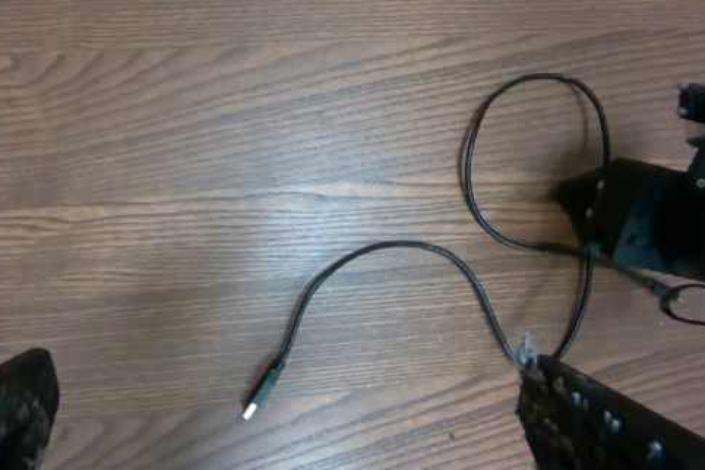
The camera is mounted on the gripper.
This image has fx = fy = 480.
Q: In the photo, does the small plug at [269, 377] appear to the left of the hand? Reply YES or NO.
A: YES
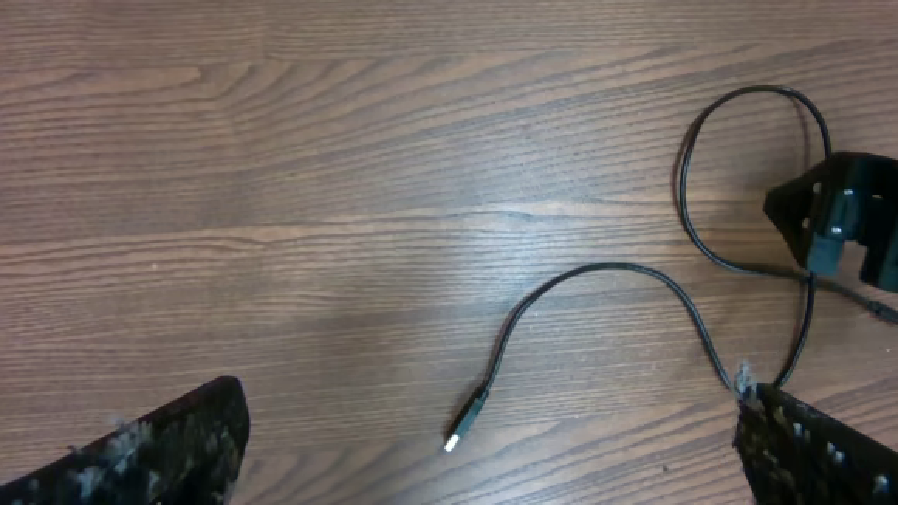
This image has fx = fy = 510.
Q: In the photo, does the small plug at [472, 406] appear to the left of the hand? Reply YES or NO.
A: YES
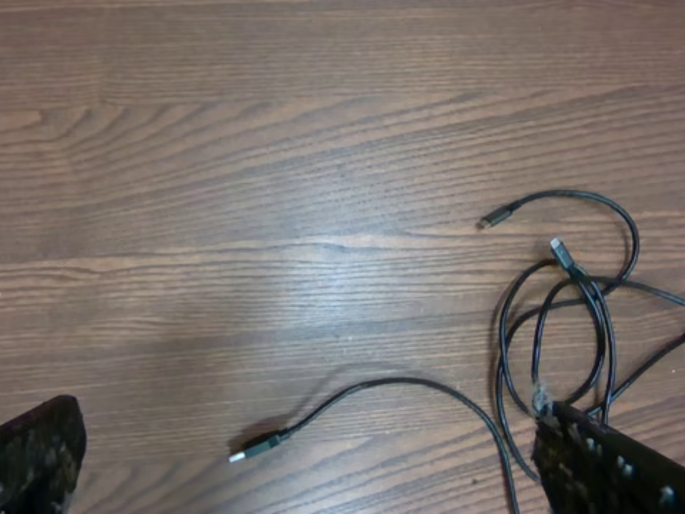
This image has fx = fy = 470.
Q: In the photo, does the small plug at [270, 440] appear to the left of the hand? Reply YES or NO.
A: YES
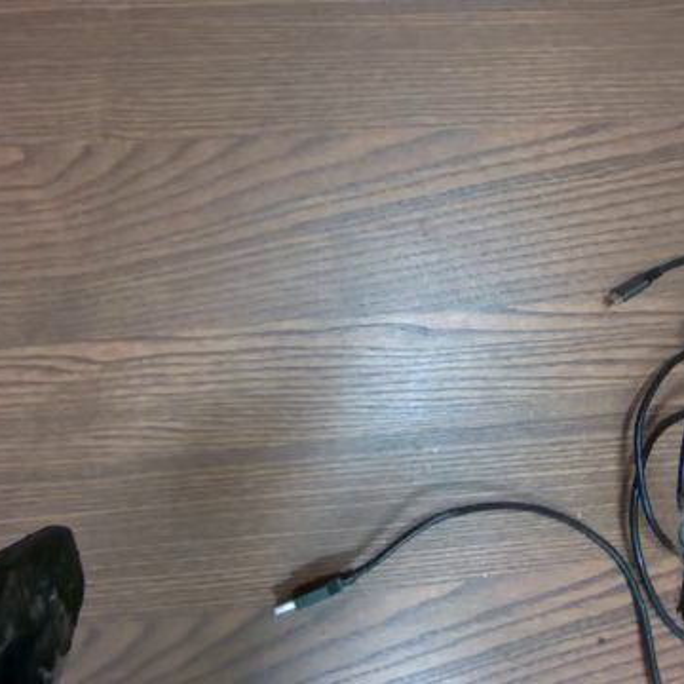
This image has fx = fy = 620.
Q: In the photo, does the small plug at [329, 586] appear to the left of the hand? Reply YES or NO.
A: YES
